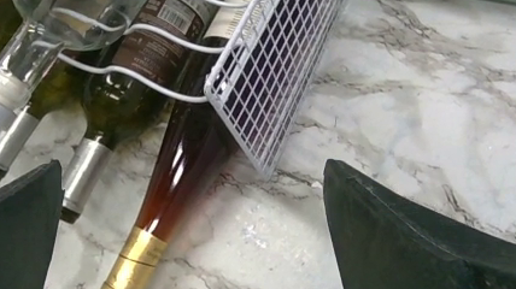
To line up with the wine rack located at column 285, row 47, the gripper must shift right.
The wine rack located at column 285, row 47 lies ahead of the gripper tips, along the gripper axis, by 0.180 m.
